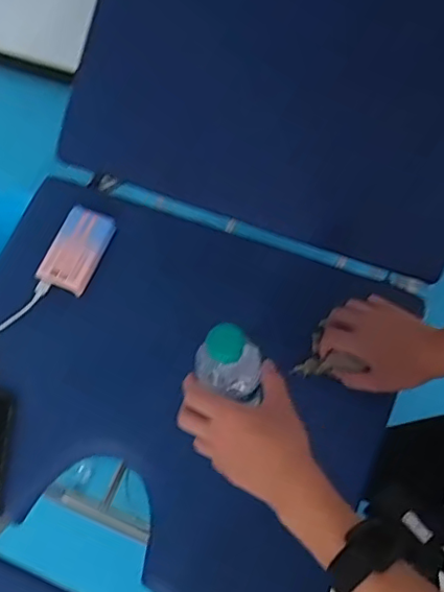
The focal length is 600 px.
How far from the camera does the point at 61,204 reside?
0.809 m

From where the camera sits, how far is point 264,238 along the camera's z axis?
2.689 ft

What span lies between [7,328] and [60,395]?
110 millimetres

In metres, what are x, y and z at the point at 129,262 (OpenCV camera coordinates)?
(-0.124, -0.044, 0.795)

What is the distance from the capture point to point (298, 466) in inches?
18.92

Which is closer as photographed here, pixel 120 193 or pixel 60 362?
pixel 60 362

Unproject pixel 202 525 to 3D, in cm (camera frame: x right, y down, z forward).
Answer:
(-2.4, 28.5, 72.1)

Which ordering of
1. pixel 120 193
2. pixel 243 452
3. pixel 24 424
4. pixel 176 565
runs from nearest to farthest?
pixel 243 452 < pixel 176 565 < pixel 24 424 < pixel 120 193

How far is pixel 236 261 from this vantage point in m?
0.798

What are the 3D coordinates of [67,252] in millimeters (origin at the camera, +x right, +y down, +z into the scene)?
(-203, -57, 783)

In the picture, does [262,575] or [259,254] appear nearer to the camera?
[262,575]

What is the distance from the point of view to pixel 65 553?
869 millimetres

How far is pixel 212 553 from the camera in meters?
0.698

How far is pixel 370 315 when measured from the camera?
70.2 cm

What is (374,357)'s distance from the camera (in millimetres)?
679

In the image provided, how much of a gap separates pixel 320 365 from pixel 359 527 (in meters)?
0.290

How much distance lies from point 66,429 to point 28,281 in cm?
20.2

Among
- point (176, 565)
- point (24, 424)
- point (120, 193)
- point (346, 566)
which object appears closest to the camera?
point (346, 566)

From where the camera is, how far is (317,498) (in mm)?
463

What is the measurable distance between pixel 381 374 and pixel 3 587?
48.6 cm

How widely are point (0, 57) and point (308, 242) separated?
1.665 metres

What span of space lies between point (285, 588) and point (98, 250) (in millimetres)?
477

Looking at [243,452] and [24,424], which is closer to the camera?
[243,452]
